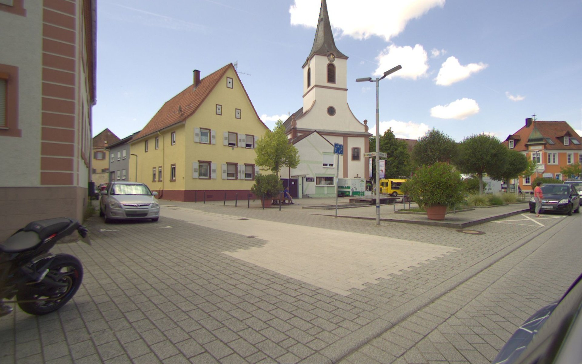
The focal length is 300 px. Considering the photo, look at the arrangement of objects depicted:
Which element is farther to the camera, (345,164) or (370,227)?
(345,164)

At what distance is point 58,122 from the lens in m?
6.95

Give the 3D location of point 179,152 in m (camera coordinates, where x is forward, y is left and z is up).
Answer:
(26.51, 9.47, 2.18)

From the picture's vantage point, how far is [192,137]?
85.7 feet

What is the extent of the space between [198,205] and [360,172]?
143ft

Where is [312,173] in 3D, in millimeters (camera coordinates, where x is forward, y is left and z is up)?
(37621, -3179, 577)

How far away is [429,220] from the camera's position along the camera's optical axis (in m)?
10.7

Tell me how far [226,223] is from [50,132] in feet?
19.5

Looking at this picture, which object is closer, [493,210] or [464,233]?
[464,233]

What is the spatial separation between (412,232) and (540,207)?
31.9ft

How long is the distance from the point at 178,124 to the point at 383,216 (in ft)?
66.4

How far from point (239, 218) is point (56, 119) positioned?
755cm

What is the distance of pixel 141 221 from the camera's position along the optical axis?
36.3ft

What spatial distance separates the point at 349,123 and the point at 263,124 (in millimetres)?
31852

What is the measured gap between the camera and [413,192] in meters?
11.6

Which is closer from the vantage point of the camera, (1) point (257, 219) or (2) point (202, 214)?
(1) point (257, 219)

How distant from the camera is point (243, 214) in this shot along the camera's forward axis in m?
14.7

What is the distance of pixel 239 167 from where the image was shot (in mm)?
29202

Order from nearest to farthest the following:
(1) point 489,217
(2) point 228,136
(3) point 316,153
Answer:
(1) point 489,217 → (2) point 228,136 → (3) point 316,153

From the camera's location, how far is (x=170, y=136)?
28.0 metres

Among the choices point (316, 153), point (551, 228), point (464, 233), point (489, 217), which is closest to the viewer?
point (464, 233)

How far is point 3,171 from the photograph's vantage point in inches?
250

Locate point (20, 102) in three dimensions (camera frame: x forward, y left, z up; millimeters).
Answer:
(6558, 5802, 1602)
